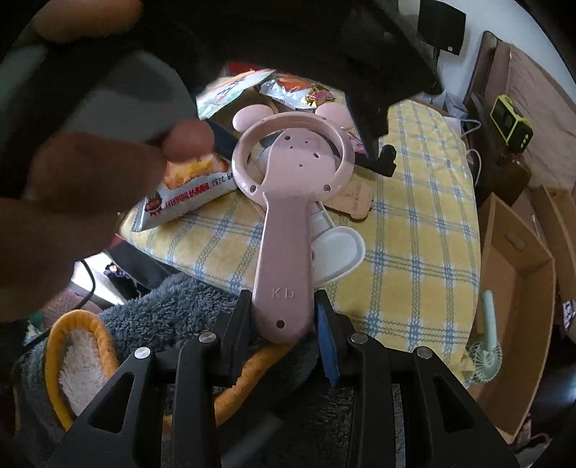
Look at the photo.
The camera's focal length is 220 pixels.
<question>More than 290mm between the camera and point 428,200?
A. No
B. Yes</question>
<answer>A.</answer>
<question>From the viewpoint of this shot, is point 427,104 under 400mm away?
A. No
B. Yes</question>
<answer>A.</answer>
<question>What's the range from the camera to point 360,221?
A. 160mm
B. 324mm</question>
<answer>A.</answer>
